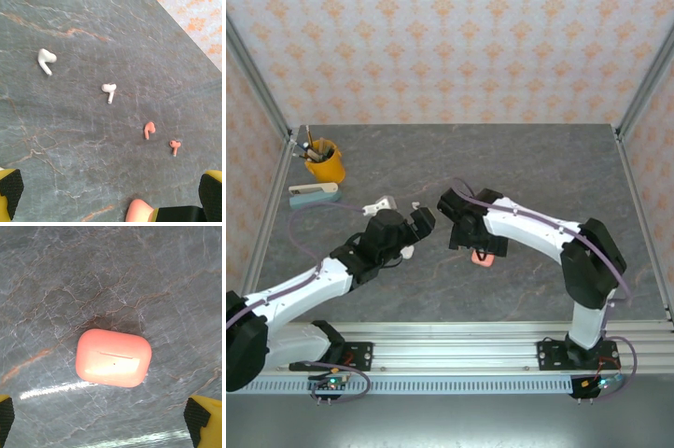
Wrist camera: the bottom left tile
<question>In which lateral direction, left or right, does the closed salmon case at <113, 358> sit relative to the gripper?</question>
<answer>right</answer>
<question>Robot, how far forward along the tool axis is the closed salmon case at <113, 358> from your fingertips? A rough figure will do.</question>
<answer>approx. 5 cm</answer>
